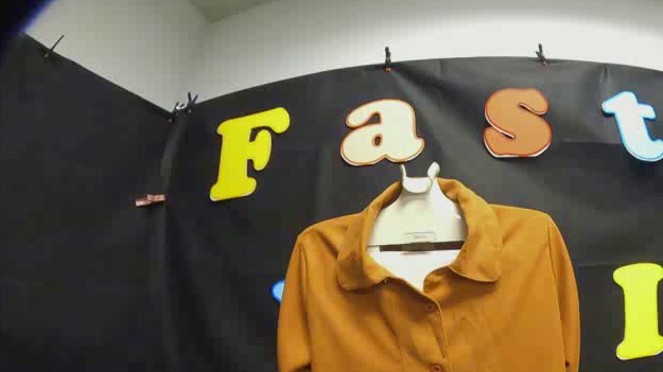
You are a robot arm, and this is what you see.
Prompt: i need the depth for the surface at column 556, row 20
Use cm. No need to be exact.
Response: 104

Prompt: What is the direct line distance between the surface at column 455, row 154 and the surface at column 476, row 85? Use cm. No need to be exact.
Response: 29

Prompt: Tell me how far into the scene the surface at column 562, row 329 sits, measured from the camera. Use cm. No need to be exact.
Response: 34

Prompt: Can you tell me whether the surface at column 455, row 154 or the surface at column 254, row 164 is closer to the camera?
Response: surface at column 455, row 154

